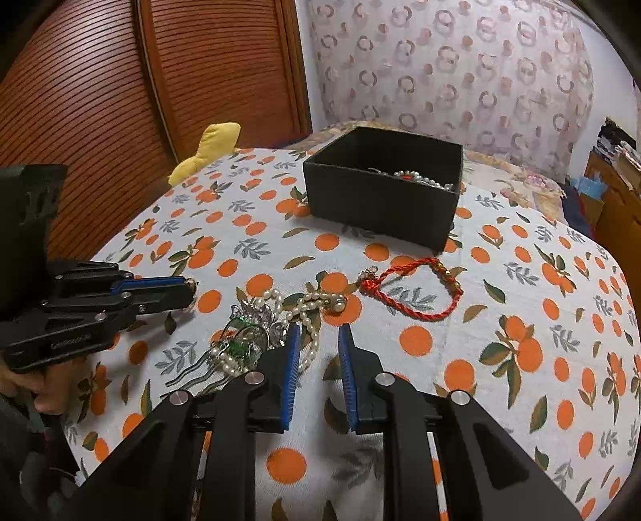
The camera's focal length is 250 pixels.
[INFO] the spot at (259, 246) z distance from camera: 21.4 cm.
[INFO] depth of the spot at (295, 428): 11.3 cm.
[INFO] black box (x, y): (381, 204)
